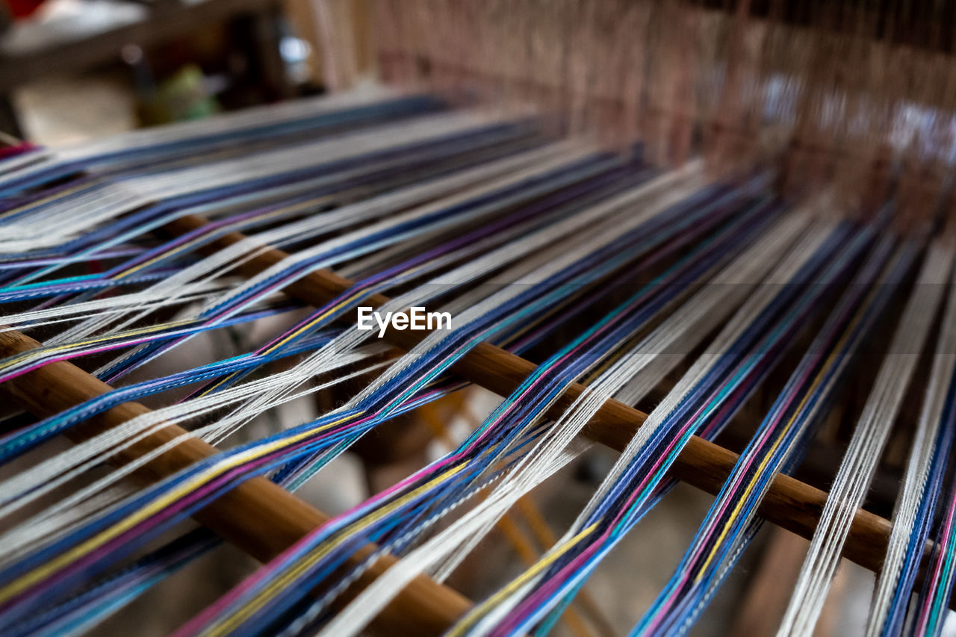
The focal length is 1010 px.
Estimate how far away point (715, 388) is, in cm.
75.5
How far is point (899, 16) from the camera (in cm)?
96.3
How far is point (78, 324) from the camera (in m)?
0.735
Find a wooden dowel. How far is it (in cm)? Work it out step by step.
Position in the image: (605, 422)
Opposite edges: (175, 221), (880, 548)
Apparent span = √((880 - 175)² + (548 - 221)²) = 777 px
Actual span ≈ 52.0 cm
Depth = focal length · actual span / apparent span = 1010 · 52.0 / 777 = 67.6 cm
